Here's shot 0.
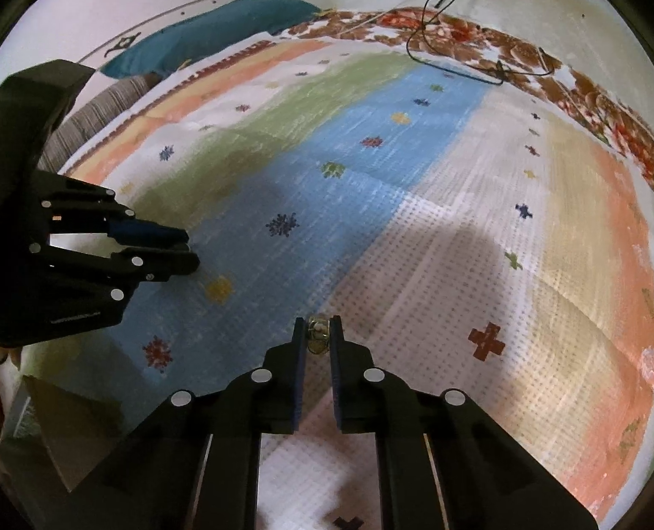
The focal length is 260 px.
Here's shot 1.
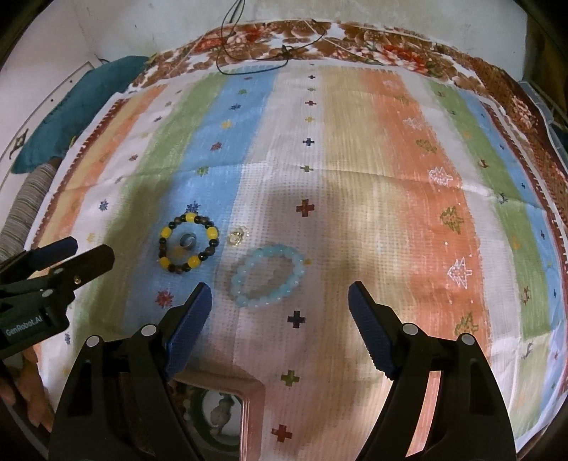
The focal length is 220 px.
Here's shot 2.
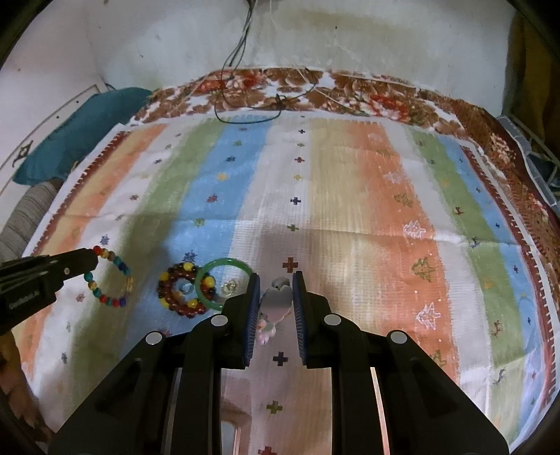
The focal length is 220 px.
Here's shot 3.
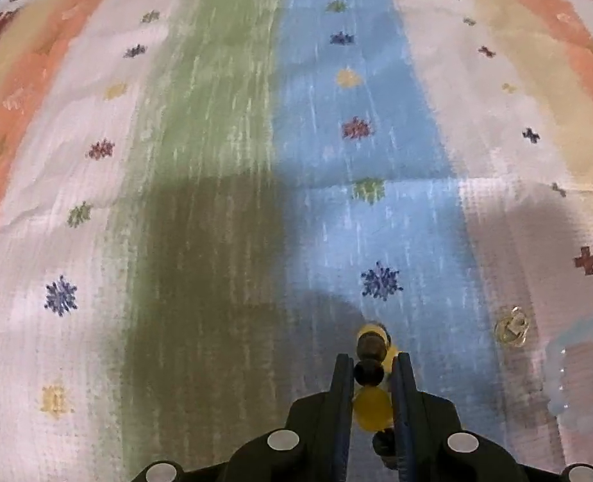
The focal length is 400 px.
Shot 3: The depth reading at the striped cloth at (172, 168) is 24.8cm.
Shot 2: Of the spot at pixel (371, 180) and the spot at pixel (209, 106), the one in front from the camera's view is the spot at pixel (371, 180).
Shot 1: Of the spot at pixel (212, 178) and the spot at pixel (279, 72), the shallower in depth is the spot at pixel (212, 178).
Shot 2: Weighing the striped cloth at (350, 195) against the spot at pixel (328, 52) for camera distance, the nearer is the striped cloth at (350, 195).
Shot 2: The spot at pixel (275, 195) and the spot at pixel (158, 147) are 37.9cm apart.
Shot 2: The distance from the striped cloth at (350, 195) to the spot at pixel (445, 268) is 19.5cm.
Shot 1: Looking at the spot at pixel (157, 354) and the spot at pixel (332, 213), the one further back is the spot at pixel (332, 213).
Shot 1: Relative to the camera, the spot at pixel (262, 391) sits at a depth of 15.2cm.
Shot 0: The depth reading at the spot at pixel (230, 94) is 30.7cm.
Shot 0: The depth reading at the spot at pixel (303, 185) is 18.3cm.
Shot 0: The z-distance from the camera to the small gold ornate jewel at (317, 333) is 12.0cm.
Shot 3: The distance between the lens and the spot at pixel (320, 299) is 20.6cm.
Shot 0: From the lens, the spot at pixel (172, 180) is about 20.7cm away.
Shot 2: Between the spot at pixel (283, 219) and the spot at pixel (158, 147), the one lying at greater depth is the spot at pixel (158, 147).
